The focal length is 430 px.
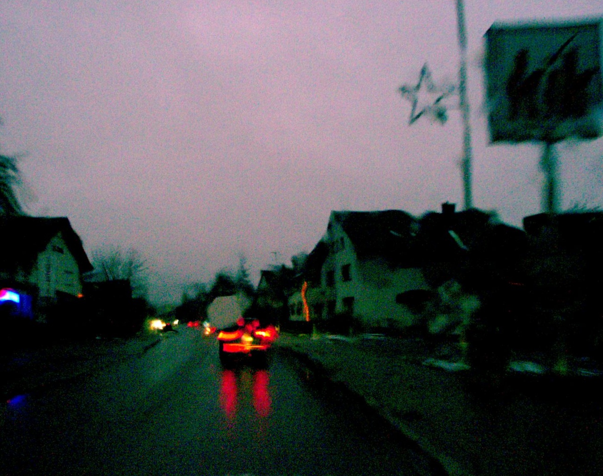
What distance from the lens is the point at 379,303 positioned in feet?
117

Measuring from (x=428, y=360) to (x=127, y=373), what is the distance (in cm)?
914

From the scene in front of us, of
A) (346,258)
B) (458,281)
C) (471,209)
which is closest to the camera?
(471,209)

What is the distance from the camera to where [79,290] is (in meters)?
42.5

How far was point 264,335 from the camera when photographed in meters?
15.2

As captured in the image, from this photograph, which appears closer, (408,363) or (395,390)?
(395,390)

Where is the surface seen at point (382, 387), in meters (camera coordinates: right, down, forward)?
(1.63, 2.94, 8.48)

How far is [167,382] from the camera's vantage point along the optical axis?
32.7ft

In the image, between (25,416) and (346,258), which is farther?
(346,258)

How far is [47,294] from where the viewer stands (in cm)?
2638

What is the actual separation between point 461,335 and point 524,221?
21.0m

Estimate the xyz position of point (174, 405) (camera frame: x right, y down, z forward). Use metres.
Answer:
(-2.23, 2.90, 7.12)

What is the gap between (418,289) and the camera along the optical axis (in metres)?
36.9

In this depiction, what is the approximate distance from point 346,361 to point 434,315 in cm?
2516

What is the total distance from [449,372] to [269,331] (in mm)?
6809

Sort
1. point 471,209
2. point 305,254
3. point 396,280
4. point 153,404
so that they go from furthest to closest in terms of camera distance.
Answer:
point 305,254, point 396,280, point 471,209, point 153,404

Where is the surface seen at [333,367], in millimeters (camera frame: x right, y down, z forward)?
(932, 3606, 12036)

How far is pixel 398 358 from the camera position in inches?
547

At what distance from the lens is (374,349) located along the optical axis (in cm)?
1795

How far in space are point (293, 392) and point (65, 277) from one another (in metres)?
37.8

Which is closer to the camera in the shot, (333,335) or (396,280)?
(333,335)

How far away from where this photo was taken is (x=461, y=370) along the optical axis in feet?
34.7

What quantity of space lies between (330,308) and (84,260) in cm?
2583
